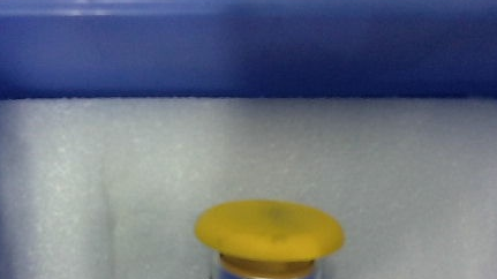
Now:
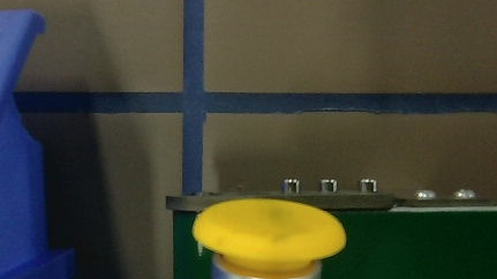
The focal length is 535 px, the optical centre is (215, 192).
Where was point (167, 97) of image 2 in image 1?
out of view
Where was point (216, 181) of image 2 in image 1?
out of view
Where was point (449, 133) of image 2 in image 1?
out of view
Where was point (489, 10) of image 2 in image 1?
out of view
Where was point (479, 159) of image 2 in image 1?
out of view
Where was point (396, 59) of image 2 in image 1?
out of view
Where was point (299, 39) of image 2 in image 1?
out of view
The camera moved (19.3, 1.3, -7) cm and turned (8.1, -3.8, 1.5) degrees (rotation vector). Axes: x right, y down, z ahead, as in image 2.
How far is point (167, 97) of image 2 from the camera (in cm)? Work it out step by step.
Same point in image 1: out of view, so can't triangulate
Estimated depth: about 25.7 cm
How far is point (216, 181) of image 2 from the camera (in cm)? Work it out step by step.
Same point in image 1: out of view, so can't triangulate
Estimated depth: about 25.9 cm
